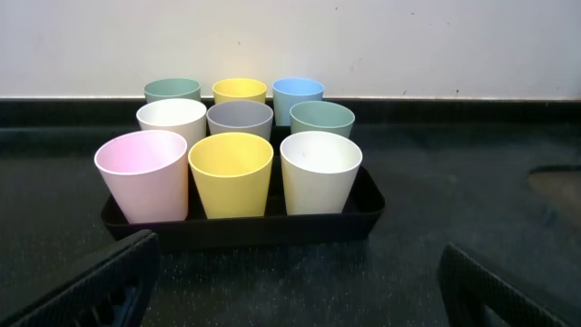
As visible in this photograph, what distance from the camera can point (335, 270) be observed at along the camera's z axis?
0.871 feet

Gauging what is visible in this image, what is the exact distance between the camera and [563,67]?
1.751 ft

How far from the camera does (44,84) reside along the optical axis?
0.451 metres

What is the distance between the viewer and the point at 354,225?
27.6 centimetres

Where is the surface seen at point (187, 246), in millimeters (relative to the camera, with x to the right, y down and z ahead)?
(-89, 76, 270)

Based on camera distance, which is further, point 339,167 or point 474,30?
point 474,30

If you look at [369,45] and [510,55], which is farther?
[510,55]

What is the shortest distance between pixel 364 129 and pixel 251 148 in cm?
28.6

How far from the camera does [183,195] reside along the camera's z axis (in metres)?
0.280

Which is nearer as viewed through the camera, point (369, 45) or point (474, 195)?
point (474, 195)

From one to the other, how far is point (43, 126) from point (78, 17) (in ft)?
0.626

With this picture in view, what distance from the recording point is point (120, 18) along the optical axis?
0.408 meters

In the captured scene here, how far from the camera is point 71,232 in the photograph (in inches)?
11.48

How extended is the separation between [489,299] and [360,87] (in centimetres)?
47.9

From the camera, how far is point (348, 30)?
452 millimetres

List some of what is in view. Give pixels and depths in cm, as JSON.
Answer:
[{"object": "tray", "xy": [241, 231], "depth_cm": 26.4}]

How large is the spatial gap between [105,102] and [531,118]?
2.521 feet

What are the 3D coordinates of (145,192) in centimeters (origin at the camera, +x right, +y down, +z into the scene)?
(-11.2, 2.3, 23.8)
